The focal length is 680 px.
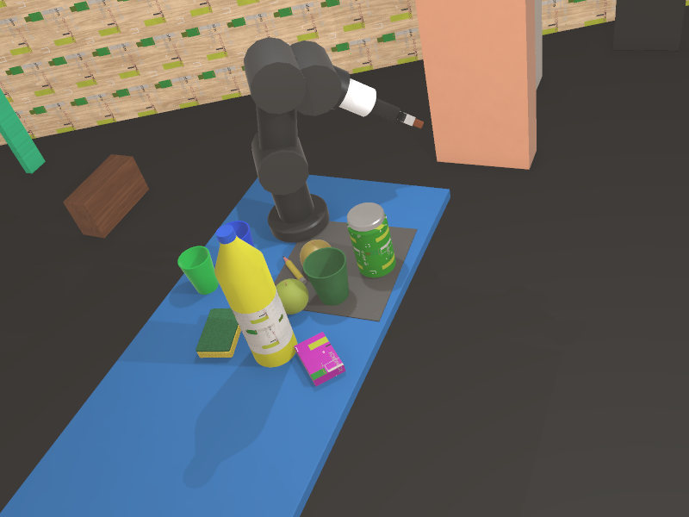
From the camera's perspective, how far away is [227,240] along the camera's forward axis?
1.108m

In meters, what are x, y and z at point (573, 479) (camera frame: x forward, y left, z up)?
(1.878, -0.632, -0.611)

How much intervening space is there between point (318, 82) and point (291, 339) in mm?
496

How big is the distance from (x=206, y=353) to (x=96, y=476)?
0.954 ft

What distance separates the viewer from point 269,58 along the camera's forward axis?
4.179 feet

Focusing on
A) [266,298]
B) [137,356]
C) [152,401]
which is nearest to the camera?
[266,298]

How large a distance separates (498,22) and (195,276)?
1631 mm

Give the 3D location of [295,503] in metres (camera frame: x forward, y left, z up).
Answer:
(1.079, 0.077, -0.389)

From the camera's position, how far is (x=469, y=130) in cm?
285.5

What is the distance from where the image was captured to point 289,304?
1333 millimetres

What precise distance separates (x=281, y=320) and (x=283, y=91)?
0.435 metres

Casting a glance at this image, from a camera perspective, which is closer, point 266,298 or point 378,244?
point 266,298

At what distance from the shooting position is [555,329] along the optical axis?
7.396ft

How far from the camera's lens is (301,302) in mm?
1341

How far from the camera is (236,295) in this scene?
3.789ft

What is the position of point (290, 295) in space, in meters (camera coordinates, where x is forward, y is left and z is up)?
(1.331, 0.105, -0.072)

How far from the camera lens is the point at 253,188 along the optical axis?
1.726 metres

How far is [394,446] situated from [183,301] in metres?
0.909

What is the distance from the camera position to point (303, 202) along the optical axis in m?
1.504

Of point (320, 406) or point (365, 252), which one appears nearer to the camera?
point (320, 406)

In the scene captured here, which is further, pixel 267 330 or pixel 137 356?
pixel 137 356

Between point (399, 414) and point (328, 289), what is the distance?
3.100ft

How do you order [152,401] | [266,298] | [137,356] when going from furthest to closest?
[137,356], [152,401], [266,298]
